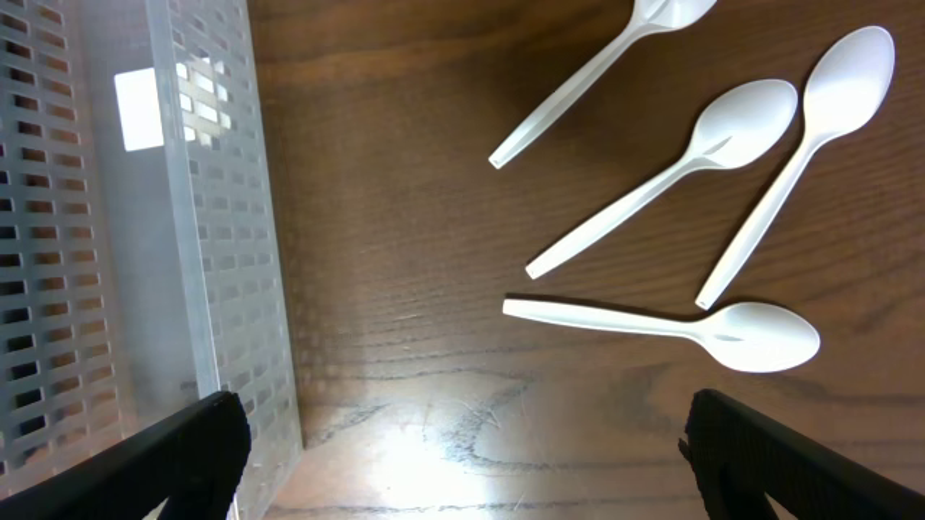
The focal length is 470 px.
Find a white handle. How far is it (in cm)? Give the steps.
Location: (762, 215)
Edges: (701, 307), (812, 143)
Size in pixels = sqrt((812 - 701)**2 + (307 - 143)**2) = 198 px
Physical size ~ 10.1 cm
Distance = focal length * physical size / size in pixels = 470 * 10.1 / 198 = 24.0 cm
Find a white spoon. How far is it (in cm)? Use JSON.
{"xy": [654, 20], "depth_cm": 24.4}
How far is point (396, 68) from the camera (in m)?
0.258
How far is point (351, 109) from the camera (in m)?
0.261
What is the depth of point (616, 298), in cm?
25.4
